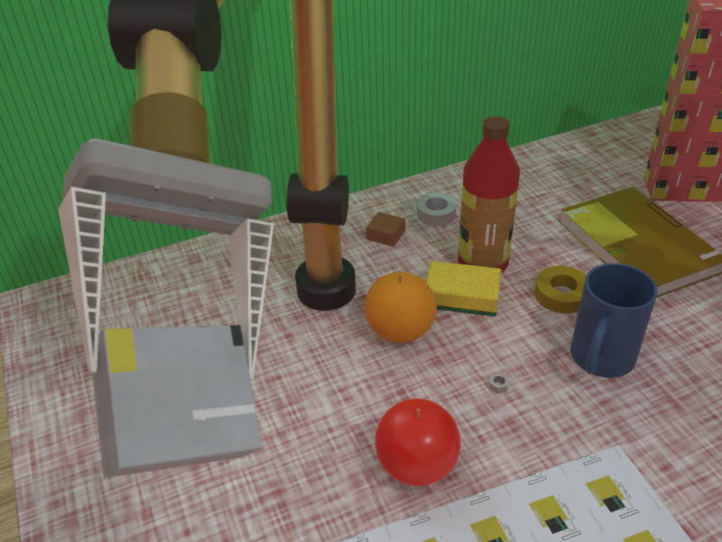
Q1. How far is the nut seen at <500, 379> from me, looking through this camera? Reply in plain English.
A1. The nut seen at <500, 379> is at a depth of 0.792 meters.

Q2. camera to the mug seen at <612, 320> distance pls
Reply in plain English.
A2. In camera coordinates, the mug seen at <612, 320> has a depth of 0.742 meters.

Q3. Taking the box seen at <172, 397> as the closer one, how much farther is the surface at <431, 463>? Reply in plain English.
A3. Seen from the camera, the surface at <431, 463> lies further off than the box seen at <172, 397> by about 0.261 meters.

